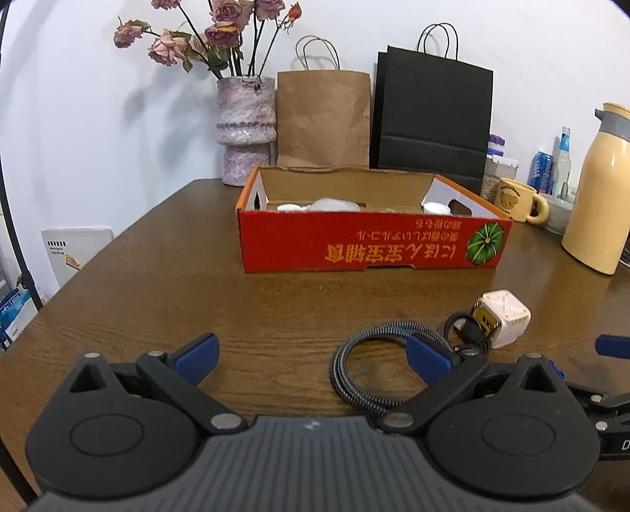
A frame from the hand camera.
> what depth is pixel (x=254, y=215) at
About 10.7 in.
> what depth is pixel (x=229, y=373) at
About 7.5 in.
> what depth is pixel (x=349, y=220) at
About 11.2 in.
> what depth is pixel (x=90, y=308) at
About 9.2 in.
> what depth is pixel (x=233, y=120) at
About 20.7 in.
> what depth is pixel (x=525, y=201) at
About 20.1 in.
